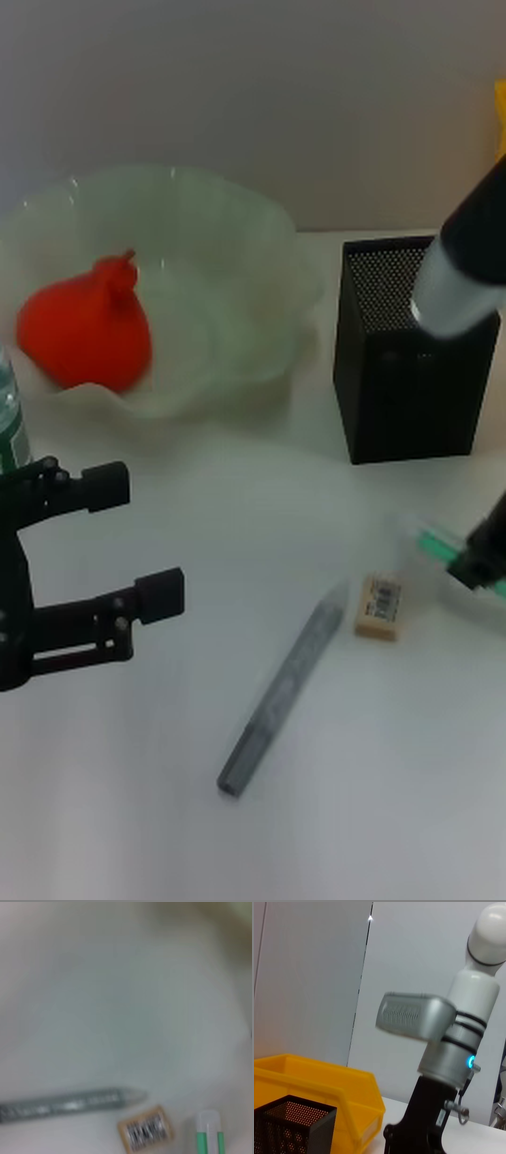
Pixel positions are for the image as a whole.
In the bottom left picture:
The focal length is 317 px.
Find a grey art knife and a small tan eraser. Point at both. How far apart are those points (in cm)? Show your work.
Grey art knife: at (56, 1104), depth ~ 21.2 cm
Small tan eraser: at (146, 1129), depth ~ 20.5 cm
Offset across the image ~ 6.1 cm
Depth offset = 21.2 - 20.5 = 0.7 cm
Distance = sqrt(offset across the image**2 + depth offset**2) = sqrt(6.1**2 + 0.7**2) = 6.1 cm
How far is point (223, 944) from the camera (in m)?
0.253
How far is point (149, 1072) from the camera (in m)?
0.227
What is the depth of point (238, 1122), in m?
0.215
